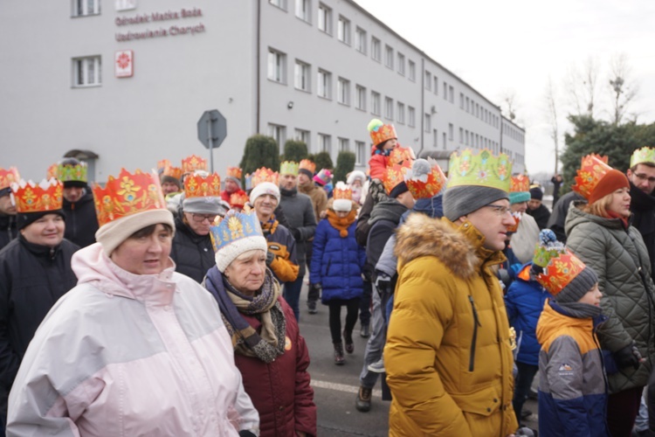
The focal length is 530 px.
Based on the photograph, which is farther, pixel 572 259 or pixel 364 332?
pixel 364 332

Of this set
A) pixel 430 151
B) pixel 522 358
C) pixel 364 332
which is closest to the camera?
pixel 522 358

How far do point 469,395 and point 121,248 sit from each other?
1708 millimetres

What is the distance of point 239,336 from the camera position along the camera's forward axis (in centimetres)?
293

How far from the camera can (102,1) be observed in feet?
80.0

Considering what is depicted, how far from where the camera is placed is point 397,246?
2.69 m

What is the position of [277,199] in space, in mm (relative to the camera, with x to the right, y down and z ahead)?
(-585, -219, 6230)

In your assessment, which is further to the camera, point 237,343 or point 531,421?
point 531,421

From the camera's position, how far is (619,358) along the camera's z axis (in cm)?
382

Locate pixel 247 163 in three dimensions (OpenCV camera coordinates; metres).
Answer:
(-2.78, -1.93, 18.59)

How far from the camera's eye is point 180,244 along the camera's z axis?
4492 mm

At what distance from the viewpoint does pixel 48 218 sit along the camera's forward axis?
3.86m

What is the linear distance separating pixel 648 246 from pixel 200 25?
68.3 ft

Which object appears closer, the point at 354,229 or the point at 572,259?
the point at 572,259

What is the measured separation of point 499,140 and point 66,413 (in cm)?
7994

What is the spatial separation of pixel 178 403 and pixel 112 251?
28.1 inches

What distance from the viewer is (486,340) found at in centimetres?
252

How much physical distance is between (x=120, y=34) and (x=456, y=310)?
25.1m

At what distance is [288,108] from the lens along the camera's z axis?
24844mm

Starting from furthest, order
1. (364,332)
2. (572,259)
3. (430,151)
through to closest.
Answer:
(364,332), (430,151), (572,259)

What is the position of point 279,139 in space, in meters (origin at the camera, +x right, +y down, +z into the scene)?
(-2.25, -3.67, 24.83)

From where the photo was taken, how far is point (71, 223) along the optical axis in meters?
5.64

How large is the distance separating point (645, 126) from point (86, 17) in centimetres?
2394
